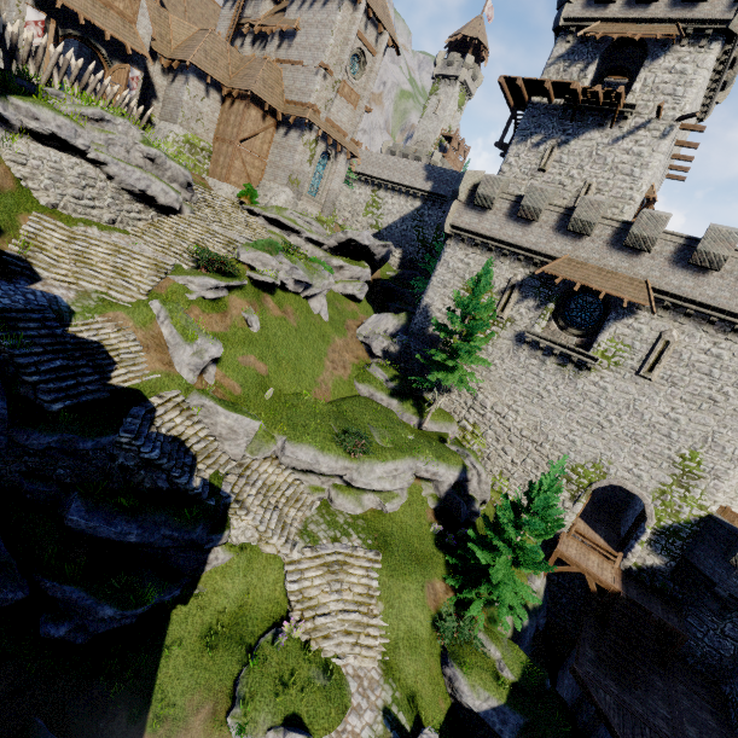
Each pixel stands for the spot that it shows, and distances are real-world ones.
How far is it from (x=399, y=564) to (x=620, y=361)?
52.7ft

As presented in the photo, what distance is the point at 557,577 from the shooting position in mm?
22710

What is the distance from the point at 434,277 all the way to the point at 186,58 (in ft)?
75.0

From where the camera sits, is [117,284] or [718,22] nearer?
[117,284]

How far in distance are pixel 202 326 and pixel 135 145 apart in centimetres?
1046

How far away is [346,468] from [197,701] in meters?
9.59

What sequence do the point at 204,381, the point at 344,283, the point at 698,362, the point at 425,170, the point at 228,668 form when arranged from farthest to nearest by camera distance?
the point at 425,170, the point at 344,283, the point at 698,362, the point at 204,381, the point at 228,668

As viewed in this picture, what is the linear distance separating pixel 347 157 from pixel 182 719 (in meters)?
35.8

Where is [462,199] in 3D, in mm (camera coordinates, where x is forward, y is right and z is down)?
(25433, 6139, -11211)

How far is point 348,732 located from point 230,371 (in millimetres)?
14204

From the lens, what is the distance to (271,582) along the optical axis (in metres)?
14.7

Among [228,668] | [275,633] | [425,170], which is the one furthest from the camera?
[425,170]

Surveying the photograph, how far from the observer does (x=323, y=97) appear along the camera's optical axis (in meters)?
29.1

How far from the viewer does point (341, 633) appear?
14.7 meters

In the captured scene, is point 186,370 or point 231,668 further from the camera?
point 186,370

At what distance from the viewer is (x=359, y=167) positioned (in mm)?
45371

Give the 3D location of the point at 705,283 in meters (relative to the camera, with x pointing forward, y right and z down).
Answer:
(19.21, 16.64, -4.26)

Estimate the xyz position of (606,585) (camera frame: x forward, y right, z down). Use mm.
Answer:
(19841, 11993, 10883)

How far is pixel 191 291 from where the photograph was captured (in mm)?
18680

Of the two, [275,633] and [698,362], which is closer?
[275,633]

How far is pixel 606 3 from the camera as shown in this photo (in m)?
25.4

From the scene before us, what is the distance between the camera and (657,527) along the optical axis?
20880 millimetres

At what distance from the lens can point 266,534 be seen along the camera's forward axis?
14965mm
